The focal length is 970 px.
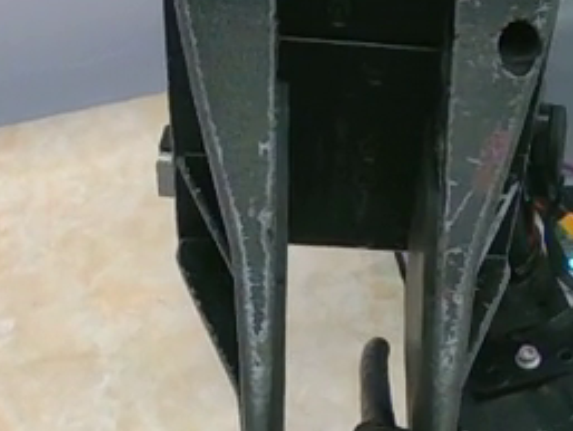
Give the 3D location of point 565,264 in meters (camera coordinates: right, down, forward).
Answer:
(0.166, 0.029, 0.560)

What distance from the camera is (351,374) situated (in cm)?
53.3

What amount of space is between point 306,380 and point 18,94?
0.42 m

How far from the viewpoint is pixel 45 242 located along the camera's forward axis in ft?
2.16

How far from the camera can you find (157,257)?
63.0 cm

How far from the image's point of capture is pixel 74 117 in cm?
75.7

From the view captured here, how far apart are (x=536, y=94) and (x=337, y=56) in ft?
0.13

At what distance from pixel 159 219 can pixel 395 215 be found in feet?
1.50

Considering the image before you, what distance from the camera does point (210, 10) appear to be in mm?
168

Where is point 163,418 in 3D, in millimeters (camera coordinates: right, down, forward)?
(-67, 112, 532)

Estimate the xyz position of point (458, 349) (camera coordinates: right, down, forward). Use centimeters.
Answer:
(2.8, 2.2, 15.6)

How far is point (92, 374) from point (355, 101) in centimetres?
40.4

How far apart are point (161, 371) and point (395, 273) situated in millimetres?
150

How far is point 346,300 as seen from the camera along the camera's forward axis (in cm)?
57.4

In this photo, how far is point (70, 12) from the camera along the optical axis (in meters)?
0.79

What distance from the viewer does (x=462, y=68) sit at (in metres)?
0.17

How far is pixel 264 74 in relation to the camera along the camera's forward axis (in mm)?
167
